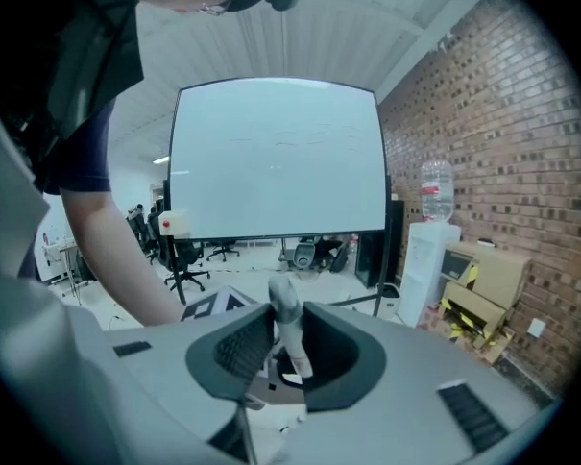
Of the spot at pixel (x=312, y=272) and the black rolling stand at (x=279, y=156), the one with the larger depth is the spot at pixel (x=312, y=272).
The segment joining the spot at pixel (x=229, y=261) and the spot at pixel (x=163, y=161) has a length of 11.7 ft.
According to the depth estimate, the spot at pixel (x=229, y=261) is 8.8 ft from the camera.
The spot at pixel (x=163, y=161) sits 9.9 ft from the camera.
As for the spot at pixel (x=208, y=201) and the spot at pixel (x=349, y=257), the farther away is the spot at pixel (x=349, y=257).
